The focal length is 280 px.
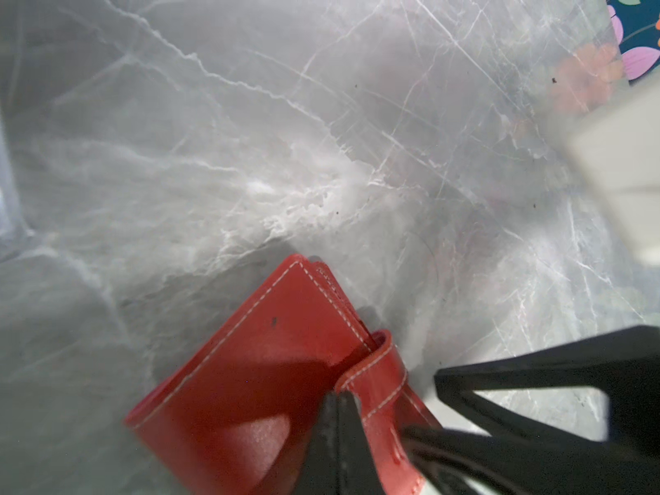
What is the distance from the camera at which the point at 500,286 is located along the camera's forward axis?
0.565 ft

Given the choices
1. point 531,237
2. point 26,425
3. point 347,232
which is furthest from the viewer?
point 531,237

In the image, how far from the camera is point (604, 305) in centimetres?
22.9

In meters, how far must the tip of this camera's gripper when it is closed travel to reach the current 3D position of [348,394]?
0.008

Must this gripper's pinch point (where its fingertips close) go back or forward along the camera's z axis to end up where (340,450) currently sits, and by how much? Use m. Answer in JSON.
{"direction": "back", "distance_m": 0.027}

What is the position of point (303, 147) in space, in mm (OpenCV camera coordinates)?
(-12, -42, 125)

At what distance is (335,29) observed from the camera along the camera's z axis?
0.141m

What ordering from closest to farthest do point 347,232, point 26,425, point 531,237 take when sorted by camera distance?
point 26,425, point 347,232, point 531,237

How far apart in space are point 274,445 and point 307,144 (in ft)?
0.368

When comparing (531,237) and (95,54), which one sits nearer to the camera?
(95,54)

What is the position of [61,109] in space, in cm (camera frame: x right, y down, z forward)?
(-8.5, -4.1, 9.2)

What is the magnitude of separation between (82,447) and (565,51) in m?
0.418

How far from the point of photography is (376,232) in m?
0.136

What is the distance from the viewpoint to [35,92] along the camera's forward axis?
0.089 meters

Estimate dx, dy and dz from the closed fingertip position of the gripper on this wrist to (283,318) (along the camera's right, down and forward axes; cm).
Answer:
(-2.0, -2.8, 0.7)

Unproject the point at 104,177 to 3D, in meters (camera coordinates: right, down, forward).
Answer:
(-0.073, -0.021, 0.094)

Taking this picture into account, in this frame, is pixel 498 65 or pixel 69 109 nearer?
pixel 69 109

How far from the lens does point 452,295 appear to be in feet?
0.503

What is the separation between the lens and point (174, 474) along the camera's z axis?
8.9 centimetres

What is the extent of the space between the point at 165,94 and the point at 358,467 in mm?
127

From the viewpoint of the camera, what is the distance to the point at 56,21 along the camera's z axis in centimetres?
9.4

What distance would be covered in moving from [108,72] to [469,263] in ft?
0.602

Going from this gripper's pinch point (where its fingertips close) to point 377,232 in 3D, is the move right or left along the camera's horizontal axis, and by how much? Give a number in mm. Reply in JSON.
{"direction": "right", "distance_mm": 21}

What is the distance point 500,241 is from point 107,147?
0.206 meters

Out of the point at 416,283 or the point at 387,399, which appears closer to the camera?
the point at 387,399

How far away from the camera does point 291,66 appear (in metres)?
0.128

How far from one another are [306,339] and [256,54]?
0.375ft
